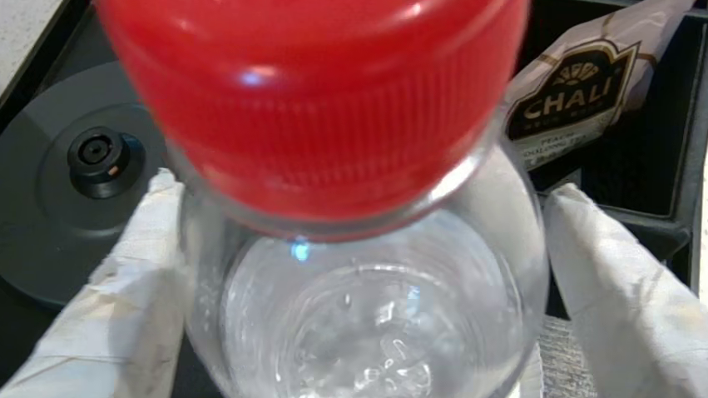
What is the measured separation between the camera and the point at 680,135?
0.640ft

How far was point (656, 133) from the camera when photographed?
0.210 meters

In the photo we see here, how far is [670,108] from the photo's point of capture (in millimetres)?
205

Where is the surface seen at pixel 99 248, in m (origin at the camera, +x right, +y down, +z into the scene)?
(-0.105, 0.021, 0.215)

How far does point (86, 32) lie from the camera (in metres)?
0.300

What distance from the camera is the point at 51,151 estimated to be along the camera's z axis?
0.237m

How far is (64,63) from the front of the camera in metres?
0.293

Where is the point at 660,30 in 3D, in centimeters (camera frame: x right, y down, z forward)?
(10.9, -5.9, 19.8)

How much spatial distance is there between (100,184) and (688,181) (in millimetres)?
228

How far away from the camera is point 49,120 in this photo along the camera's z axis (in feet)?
0.800

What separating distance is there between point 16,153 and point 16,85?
0.061m

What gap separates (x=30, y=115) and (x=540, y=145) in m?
0.231

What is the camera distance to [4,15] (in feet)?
1.028

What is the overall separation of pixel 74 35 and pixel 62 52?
0.038 ft

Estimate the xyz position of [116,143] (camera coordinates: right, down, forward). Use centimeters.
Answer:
(-10.4, -2.4, 23.2)

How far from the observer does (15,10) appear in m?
0.315

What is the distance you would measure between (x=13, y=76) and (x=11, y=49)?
0.102 ft

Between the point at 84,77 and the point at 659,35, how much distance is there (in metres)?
0.243
